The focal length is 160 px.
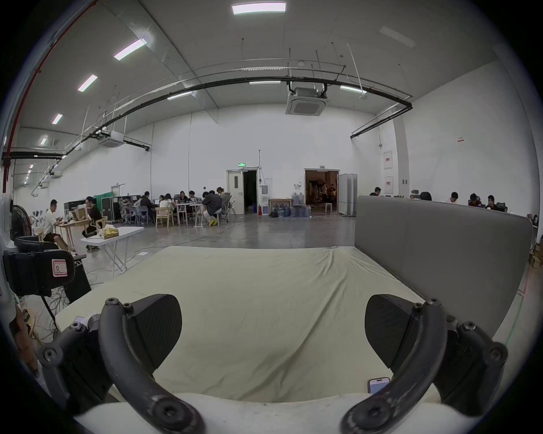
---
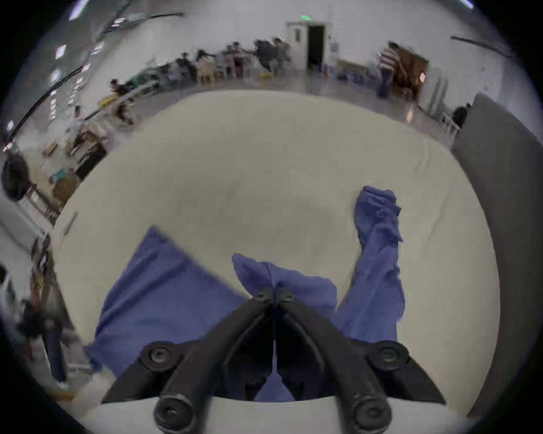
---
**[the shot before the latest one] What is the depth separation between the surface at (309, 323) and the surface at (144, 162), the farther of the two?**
approximately 17.9 ft

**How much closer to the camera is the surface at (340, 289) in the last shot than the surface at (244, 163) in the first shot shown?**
21.3 ft

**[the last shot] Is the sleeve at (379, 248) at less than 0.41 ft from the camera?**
no

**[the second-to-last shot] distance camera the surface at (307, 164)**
approximately 22.7 ft

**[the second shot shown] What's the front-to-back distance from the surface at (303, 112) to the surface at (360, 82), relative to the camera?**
approximately 9.3 ft

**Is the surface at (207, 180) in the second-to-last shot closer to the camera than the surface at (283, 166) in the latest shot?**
no

